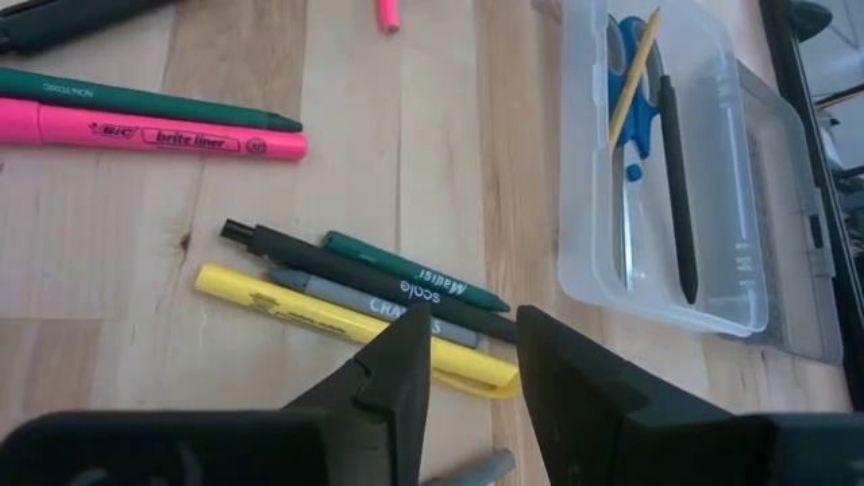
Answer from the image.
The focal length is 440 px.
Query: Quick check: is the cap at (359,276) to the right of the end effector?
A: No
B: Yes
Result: A
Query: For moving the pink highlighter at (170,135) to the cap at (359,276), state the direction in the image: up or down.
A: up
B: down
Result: B
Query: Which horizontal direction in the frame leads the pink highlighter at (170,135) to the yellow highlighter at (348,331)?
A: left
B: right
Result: B
